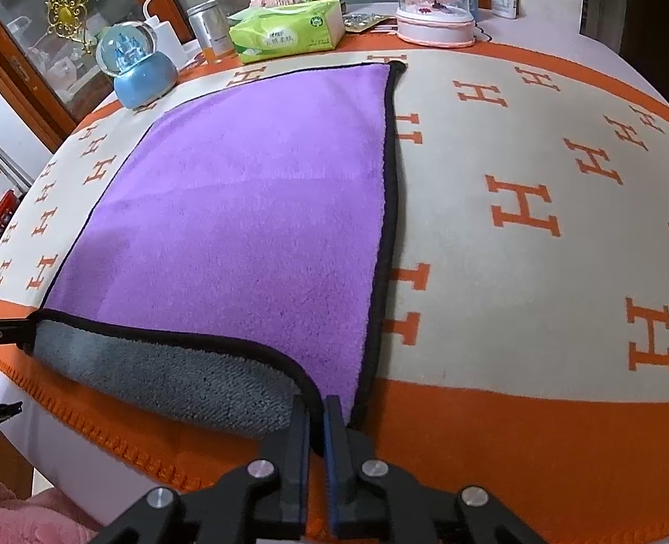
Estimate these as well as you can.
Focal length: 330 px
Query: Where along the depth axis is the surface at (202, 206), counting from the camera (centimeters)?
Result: 21.8 centimeters
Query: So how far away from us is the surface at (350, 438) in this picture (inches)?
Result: 3.4 inches
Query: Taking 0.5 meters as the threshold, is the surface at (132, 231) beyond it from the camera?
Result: no
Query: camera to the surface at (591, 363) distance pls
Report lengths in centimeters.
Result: 12.4 centimeters
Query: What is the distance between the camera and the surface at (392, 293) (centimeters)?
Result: 16.3 centimeters
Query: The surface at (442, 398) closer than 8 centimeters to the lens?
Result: no
